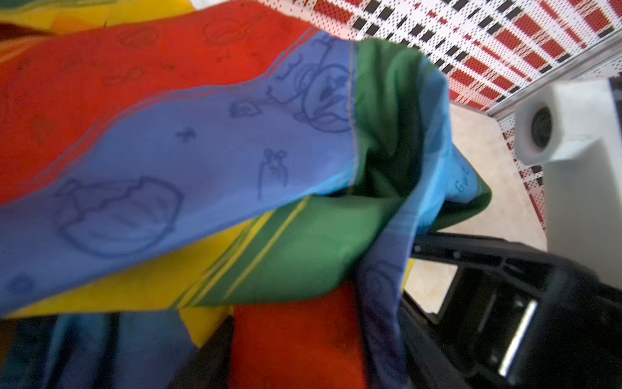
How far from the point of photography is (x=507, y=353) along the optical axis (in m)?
0.091

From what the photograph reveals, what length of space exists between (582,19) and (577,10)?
0.035m

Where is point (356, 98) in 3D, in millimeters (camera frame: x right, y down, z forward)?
(16, -31, 85)

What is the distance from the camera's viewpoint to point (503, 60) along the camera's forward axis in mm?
527

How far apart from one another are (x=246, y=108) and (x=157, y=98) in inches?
0.99

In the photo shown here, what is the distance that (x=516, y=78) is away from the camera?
58.1 cm

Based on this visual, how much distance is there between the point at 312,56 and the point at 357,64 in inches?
0.62

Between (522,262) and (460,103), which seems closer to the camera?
(522,262)

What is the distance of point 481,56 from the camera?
515 millimetres

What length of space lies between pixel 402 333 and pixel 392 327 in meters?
0.012

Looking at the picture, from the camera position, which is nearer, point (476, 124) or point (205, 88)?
point (205, 88)

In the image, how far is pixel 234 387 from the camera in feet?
0.233

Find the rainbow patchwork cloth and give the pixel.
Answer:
(194, 160)

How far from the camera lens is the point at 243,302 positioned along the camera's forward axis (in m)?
0.071

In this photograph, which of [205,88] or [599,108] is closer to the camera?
[205,88]

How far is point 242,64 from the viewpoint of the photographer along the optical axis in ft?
0.276

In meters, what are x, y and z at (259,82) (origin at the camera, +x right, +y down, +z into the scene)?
(-0.017, -0.034, 0.081)

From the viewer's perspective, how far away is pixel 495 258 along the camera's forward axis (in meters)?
0.098
